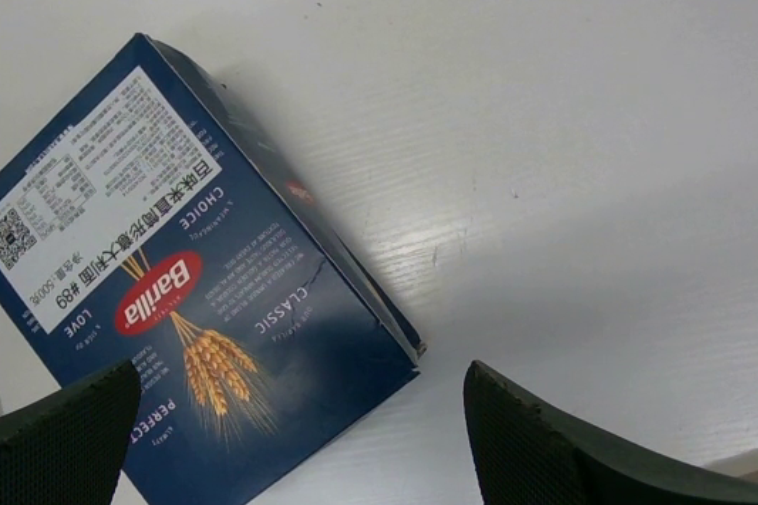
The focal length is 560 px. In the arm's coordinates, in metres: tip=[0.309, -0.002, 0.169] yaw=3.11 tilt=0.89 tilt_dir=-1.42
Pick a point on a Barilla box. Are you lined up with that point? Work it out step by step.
Barilla box: at (151, 235)
Where the gripper would land if lowered straight down: (349, 344)
Error right in the image ~ -0.088 m
Error up in the image ~ 0.046 m
Image right, in the arm's axes = (cos(yaw), sin(yaw)) = (cos(3.11), sin(3.11)) = (-1.000, 0.032)
Image up, in the arm's axes = (-sin(yaw), cos(yaw)) = (-0.032, -1.000)
Move = error right * image right + error up * image up = -0.088 * (-1.000, 0.032) + 0.046 * (-0.032, -1.000) = (0.087, -0.049) m
Target = tip + move = (0.309, -0.002) + (0.087, -0.049) = (0.396, -0.051) m
Distance to move = sqrt(0.087**2 + (-0.049)**2) = 0.100 m
Lined up (within 0.02 m)? 0.100 >= 0.02, so no
